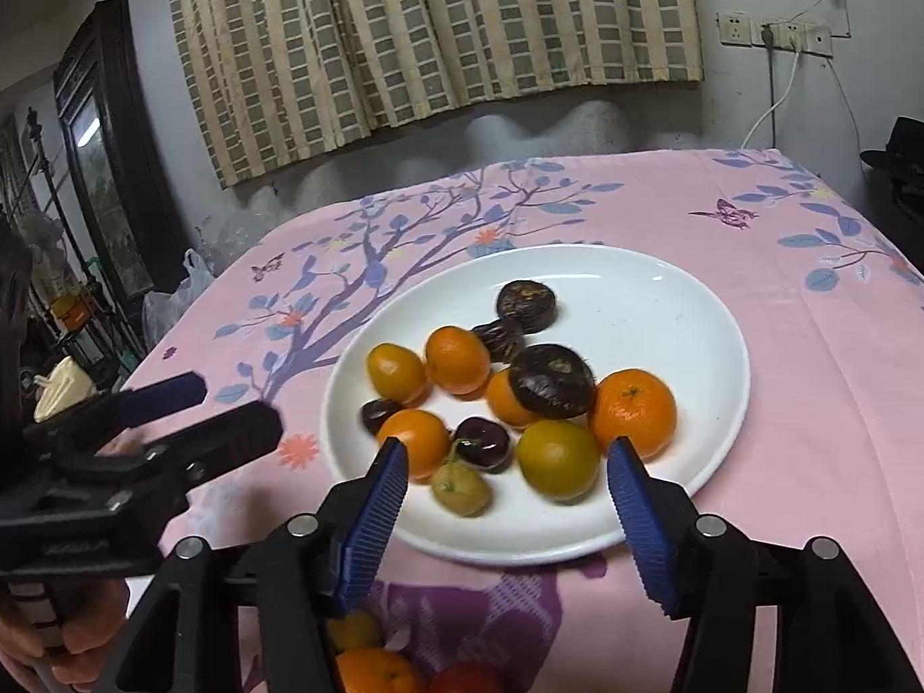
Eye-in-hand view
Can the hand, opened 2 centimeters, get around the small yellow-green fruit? No
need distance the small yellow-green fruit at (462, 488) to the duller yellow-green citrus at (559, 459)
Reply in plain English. Straight-line distance, the small yellow-green fruit to the duller yellow-green citrus: 4.8 centimeters.
